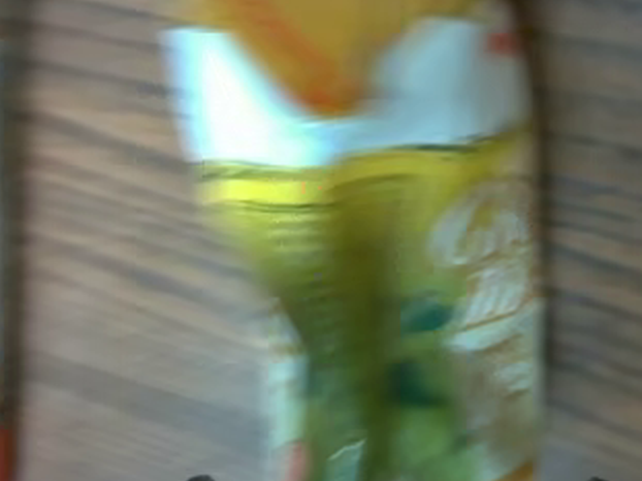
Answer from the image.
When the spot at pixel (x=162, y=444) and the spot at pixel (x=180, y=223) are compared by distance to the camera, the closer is the spot at pixel (x=180, y=223).
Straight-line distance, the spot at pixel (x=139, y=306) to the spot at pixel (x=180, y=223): 1.1 in.
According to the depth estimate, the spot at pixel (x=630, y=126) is 4.8 in from the camera.
